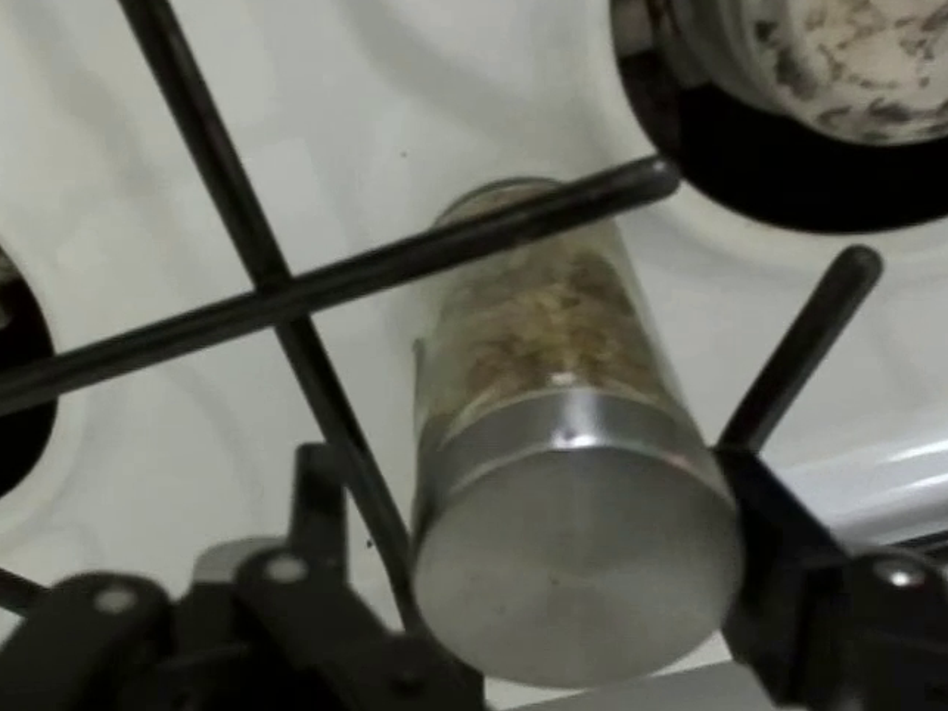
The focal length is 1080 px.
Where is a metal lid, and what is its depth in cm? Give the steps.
Position in the image: (577, 512)
Edges: (419, 538), (740, 538)
Apparent size = 740 - 419 = 321 px
Physical size ~ 4.1 cm
Distance from the camera = focal length * physical size / apparent size = 1080 * 4.1 / 321 = 13.8 cm
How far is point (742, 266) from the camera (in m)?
0.217
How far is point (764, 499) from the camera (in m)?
0.143
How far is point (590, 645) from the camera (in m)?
0.151
